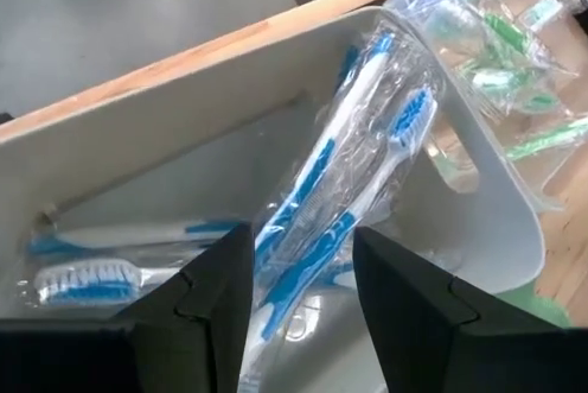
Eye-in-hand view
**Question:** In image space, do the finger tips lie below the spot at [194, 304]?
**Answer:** no

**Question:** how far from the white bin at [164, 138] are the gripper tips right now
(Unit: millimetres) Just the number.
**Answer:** 84

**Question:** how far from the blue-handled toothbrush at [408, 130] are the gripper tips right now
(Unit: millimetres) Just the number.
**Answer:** 84

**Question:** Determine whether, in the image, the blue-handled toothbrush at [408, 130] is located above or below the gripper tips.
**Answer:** above

